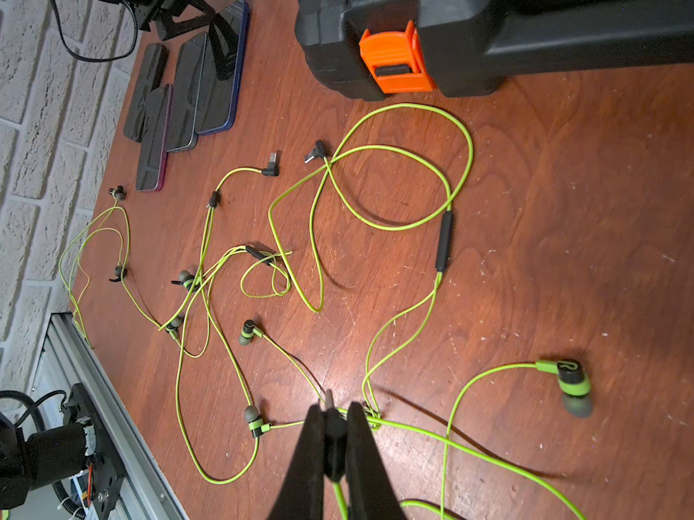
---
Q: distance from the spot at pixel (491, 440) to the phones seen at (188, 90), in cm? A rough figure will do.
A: 46
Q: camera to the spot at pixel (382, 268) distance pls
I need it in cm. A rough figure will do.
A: 21
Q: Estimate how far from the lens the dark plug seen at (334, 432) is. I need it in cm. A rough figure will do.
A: 8
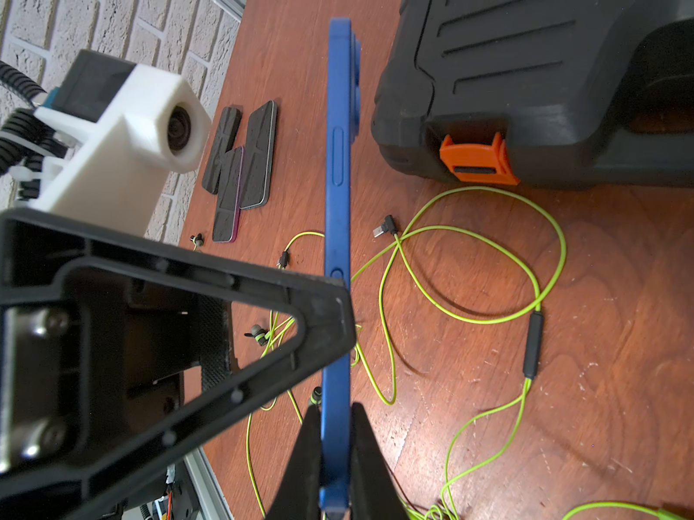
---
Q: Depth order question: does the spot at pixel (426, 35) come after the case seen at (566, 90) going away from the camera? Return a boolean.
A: true
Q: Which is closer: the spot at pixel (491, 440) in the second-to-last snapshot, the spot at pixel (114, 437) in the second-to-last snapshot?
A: spot at pixel (491, 440) in the second-to-last snapshot
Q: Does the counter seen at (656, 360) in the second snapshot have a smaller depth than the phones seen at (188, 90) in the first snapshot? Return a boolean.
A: true
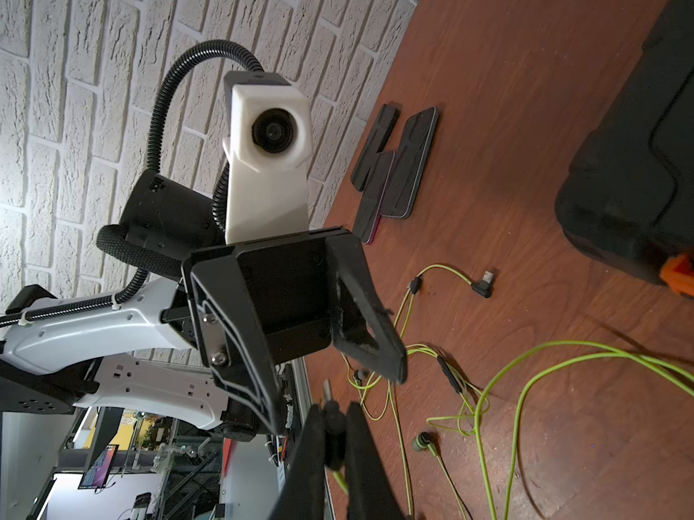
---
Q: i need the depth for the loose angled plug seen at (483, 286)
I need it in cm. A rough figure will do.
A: 27
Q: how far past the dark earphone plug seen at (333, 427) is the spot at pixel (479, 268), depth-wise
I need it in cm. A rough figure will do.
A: 20
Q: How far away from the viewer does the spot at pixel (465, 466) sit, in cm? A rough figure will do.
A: 25
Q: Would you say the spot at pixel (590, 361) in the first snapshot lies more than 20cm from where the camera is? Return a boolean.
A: false
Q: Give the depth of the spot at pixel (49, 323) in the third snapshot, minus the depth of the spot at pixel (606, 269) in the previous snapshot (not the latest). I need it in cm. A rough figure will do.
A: 14
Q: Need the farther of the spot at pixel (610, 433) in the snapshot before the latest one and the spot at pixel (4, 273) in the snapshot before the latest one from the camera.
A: spot at pixel (610, 433) in the snapshot before the latest one
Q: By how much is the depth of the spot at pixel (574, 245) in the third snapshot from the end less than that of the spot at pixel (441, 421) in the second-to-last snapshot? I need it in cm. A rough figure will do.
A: 5
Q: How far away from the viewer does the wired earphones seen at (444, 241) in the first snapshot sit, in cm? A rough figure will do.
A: 19
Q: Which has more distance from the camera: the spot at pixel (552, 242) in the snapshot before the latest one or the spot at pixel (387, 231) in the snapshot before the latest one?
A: spot at pixel (387, 231) in the snapshot before the latest one
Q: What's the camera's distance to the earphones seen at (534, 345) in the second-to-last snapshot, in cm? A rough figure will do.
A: 18
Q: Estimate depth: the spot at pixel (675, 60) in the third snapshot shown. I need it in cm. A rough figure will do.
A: 13
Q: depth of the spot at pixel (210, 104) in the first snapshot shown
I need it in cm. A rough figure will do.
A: 34
